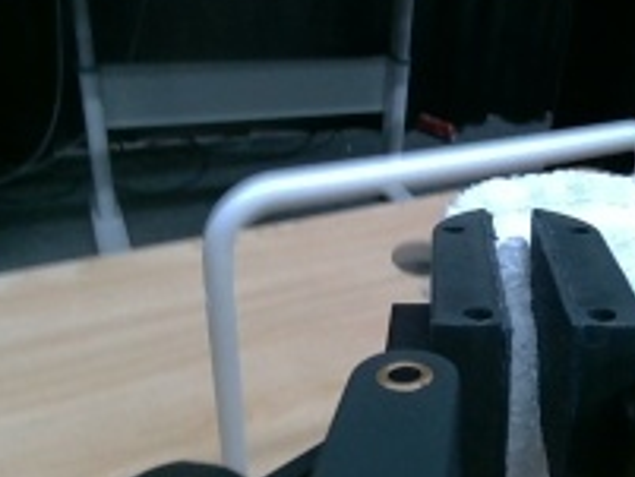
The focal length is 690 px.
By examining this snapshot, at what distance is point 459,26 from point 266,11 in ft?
2.272

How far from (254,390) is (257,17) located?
1744 mm

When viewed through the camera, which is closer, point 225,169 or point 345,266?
point 345,266

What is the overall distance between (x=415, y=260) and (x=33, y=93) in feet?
5.445

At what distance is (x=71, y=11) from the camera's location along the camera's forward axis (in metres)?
1.619

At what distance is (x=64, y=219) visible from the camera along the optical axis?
1784 mm

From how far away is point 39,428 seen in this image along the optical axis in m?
0.363

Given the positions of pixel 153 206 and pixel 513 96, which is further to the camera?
pixel 513 96

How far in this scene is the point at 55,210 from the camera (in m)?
1.823

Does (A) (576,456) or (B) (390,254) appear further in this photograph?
(B) (390,254)

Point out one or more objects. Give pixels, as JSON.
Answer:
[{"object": "rack", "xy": [405, 175]}]

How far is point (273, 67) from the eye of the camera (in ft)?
5.693

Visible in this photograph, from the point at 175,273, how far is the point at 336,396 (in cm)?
15.6

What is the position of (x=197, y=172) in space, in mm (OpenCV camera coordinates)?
(-327, -188, 2028)

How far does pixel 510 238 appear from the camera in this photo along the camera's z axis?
0.354ft

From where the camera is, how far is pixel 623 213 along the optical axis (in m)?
0.120

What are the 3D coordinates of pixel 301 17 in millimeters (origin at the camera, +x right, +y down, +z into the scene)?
(-39, -639, 2015)

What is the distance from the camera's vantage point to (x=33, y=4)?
5.942ft
